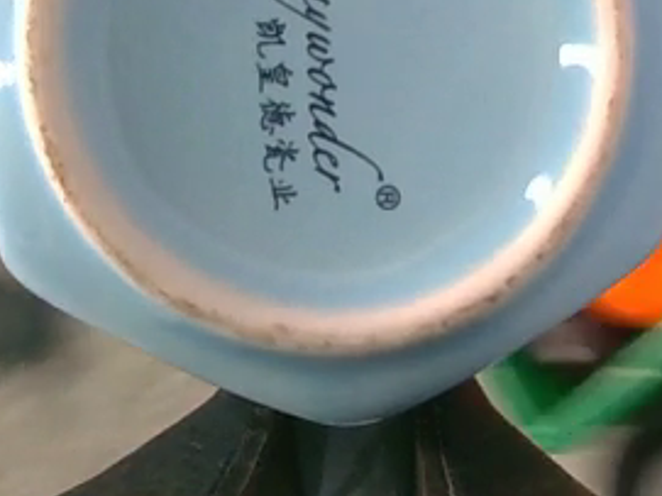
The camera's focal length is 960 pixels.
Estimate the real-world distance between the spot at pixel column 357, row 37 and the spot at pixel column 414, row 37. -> Roughly 0.4 cm in a straight line.
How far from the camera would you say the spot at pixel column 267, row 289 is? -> It's 7.3 cm away.
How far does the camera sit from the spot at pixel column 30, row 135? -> That's 6.9 cm.
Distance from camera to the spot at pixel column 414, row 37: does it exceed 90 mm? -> No.
